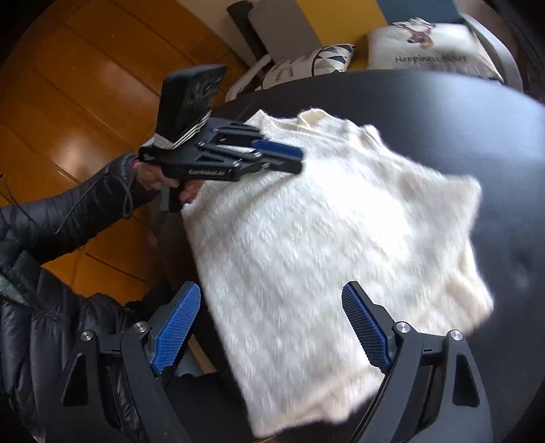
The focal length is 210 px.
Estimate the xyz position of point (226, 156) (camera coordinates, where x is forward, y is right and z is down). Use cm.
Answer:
(18.7, -4.0, -6.7)

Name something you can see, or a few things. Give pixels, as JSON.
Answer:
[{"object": "wooden floor", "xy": [68, 85]}, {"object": "black padded sleeve", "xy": [68, 211]}, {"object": "table", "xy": [459, 112]}]

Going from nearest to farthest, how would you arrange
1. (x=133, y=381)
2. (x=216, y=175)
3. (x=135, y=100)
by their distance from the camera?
(x=133, y=381)
(x=216, y=175)
(x=135, y=100)

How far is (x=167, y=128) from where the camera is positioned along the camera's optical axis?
0.154m

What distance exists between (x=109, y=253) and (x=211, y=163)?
109.6 cm

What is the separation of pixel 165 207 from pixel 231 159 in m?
0.116

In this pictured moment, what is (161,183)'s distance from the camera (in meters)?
0.209

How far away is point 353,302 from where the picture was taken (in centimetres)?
9.9

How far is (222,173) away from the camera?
187 mm

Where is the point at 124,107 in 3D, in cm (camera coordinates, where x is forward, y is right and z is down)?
(76.3, -75.3, -62.9)

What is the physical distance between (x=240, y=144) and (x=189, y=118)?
65 millimetres

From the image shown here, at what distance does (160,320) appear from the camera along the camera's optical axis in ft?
0.246

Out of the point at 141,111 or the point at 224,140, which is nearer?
the point at 224,140

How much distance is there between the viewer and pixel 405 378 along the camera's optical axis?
0.140ft

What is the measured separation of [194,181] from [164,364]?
0.193 meters

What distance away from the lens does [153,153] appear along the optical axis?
0.571 feet

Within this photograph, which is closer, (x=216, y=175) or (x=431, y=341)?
(x=431, y=341)

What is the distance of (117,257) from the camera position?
0.932m
